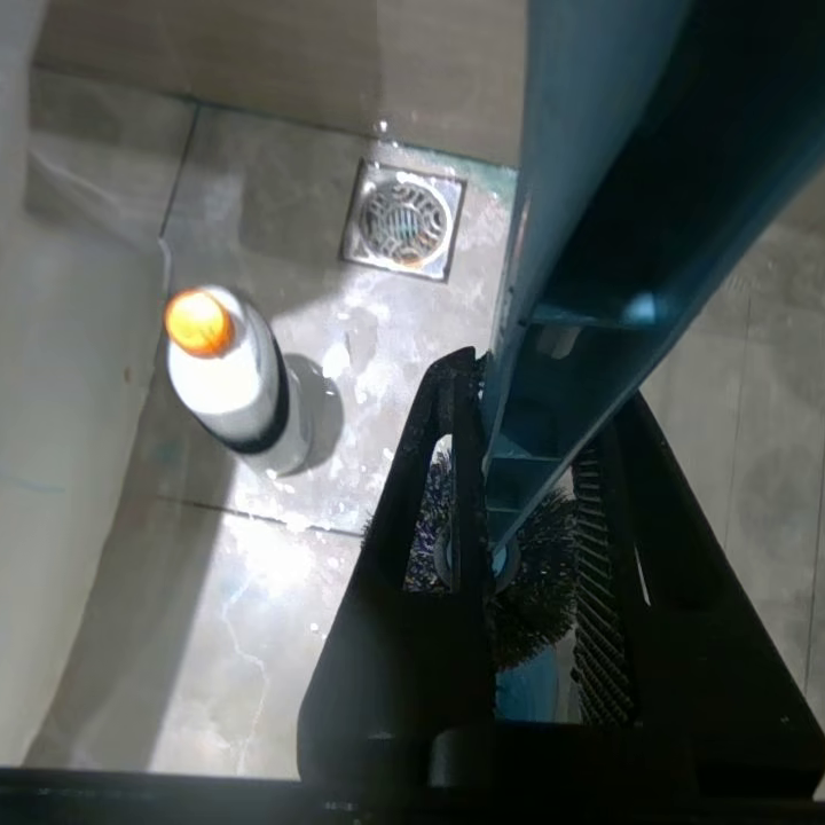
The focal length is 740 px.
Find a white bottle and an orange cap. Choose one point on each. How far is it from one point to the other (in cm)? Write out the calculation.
White bottle: pixel (234, 382), depth ≈ 40.1 cm
Orange cap: pixel (198, 322), depth ≈ 36.5 cm
Difference in the image plane ≈ 2.9 cm
Depth difference = 40.1 - 36.5 = 3.6 cm
Distance = √(difference in the image plane² + depth difference²) = √(2.9² + 3.6²) = 4.6 cm
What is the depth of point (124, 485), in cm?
61.7
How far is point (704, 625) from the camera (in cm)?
7.8
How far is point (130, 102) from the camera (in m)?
0.684
